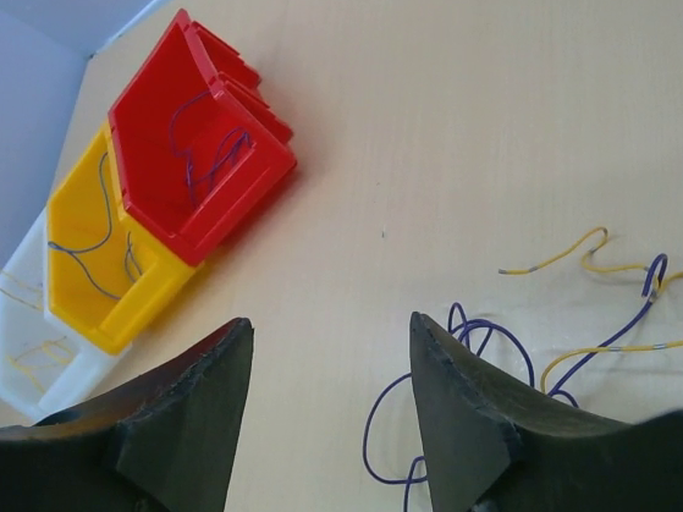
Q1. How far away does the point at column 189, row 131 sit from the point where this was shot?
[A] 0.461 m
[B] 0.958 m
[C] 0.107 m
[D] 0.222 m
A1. A

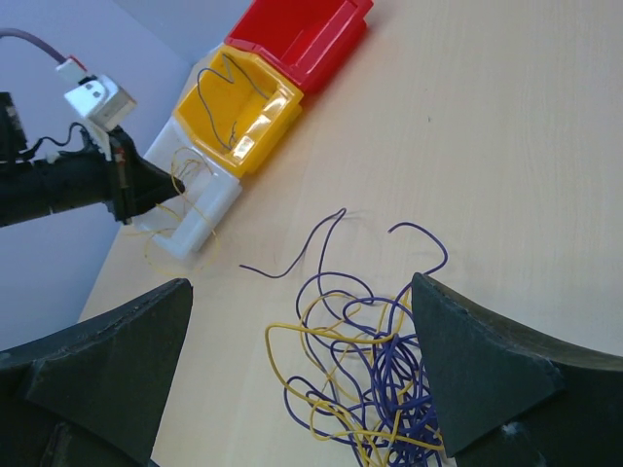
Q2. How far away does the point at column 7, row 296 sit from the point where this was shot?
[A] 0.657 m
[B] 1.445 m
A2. A

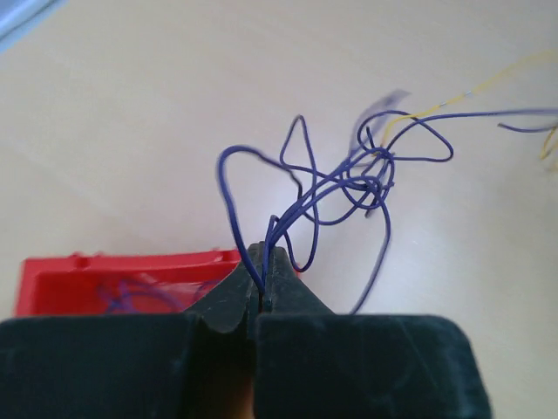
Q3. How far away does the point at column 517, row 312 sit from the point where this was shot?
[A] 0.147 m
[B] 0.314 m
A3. B

